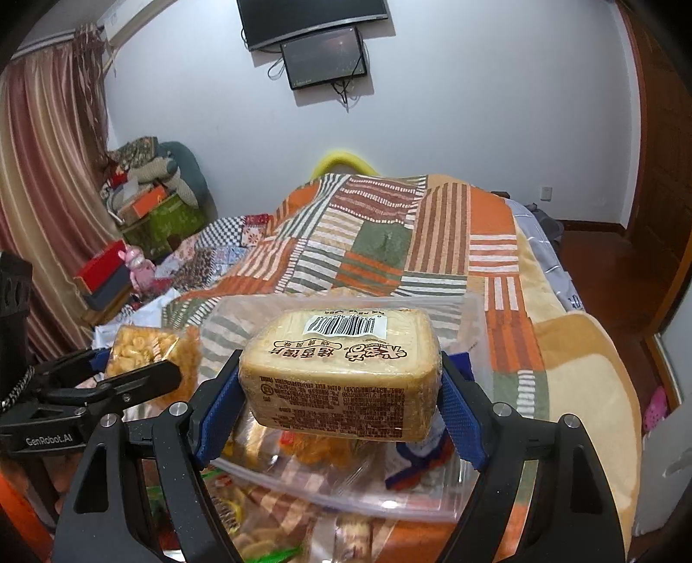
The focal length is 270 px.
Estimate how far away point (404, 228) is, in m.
0.534
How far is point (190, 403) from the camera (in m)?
0.074
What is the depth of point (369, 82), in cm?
103.1
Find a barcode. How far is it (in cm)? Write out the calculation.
Location: (346, 325)
Edges: (305, 323), (385, 327)
Apparent span = sqrt((385 - 305)**2 + (327 - 323)**2) = 80 px
Physical span ~ 3.3 cm
Distance from the camera = focal length * physical span / apparent span = 270 * 3.3 / 80 = 11.1 cm
